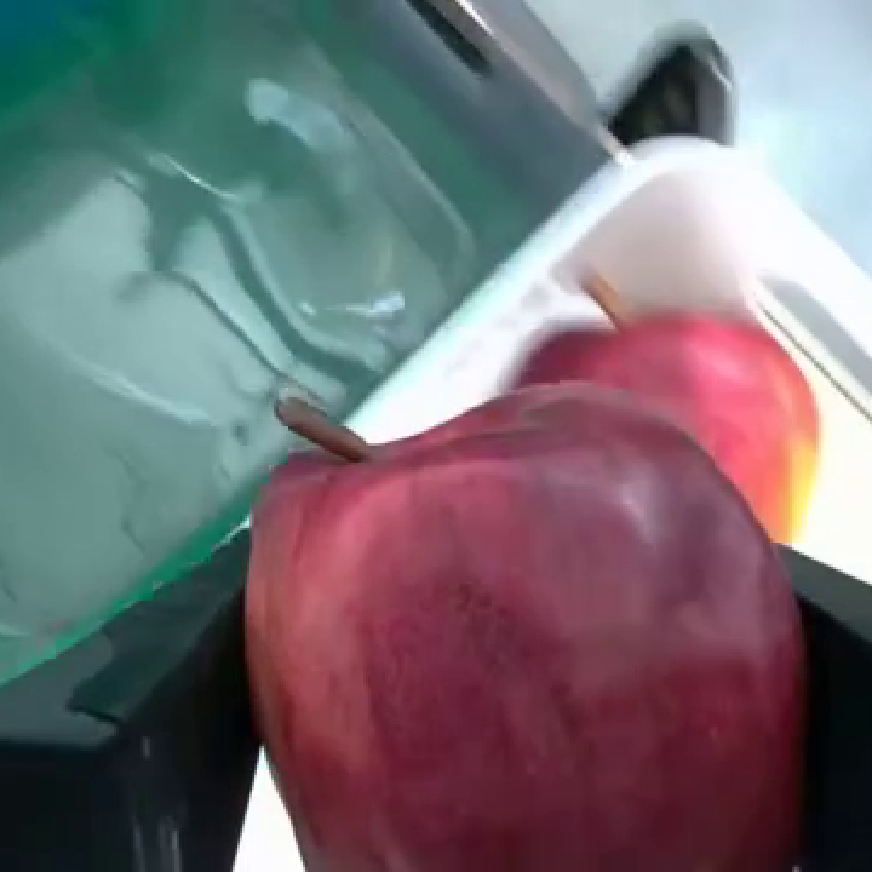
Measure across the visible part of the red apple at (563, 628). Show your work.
Real size ≈ 5.4 cm
Endpoints: (248, 628), (798, 628)
Apparent size = 798 − 248 = 550 px
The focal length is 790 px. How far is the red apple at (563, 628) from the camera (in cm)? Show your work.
Distance = focal length × real size ÷ apparent size = 790 × 5.4 ÷ 550 = 7.8 cm
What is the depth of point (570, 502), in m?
0.075
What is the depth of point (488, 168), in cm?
25.0
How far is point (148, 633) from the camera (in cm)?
7.4
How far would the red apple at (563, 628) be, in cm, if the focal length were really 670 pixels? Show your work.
Distance = focal length × real size ÷ apparent size = 670 × 5.4 ÷ 550 = 6.6 cm
